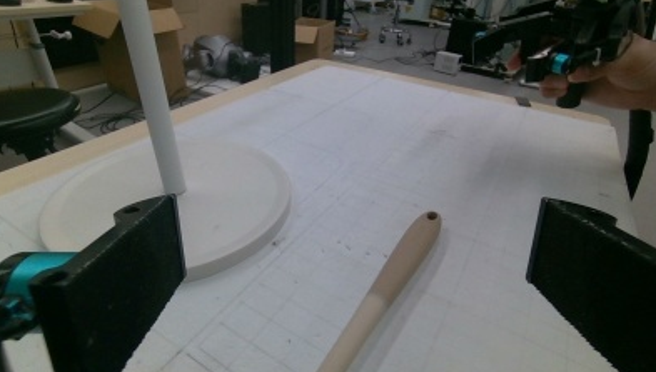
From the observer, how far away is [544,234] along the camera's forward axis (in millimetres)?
86

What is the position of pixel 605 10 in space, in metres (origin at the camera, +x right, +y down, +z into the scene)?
(0.250, -0.159, 0.334)

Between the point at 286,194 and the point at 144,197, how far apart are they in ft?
0.410

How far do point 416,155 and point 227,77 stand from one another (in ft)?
7.599

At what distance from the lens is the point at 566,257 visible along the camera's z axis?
0.261 ft

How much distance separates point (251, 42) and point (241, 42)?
25.4 cm

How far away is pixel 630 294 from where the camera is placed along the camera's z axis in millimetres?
65

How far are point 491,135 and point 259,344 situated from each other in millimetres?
424

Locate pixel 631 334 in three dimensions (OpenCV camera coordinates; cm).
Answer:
(5.4, 2.6, 6.5)

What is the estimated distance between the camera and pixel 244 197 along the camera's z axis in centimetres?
32.6

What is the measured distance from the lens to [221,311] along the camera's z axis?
234 mm

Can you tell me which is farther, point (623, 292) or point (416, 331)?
point (416, 331)

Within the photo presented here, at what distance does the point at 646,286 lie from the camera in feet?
0.205

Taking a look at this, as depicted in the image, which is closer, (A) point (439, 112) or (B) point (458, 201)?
(B) point (458, 201)

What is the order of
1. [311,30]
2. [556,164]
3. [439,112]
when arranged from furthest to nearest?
1. [311,30]
2. [439,112]
3. [556,164]

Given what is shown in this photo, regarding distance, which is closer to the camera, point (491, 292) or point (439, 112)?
point (491, 292)

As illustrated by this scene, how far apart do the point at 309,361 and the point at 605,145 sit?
508mm

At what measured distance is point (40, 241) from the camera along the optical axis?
27.5cm

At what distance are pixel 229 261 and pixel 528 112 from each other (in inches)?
21.29

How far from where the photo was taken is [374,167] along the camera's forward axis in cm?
40.6

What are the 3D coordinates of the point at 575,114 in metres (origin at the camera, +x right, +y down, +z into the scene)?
(0.404, -0.118, 0.601)

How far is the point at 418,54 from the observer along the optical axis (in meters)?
3.441

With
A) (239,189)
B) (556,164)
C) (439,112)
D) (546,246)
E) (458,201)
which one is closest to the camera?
(546,246)
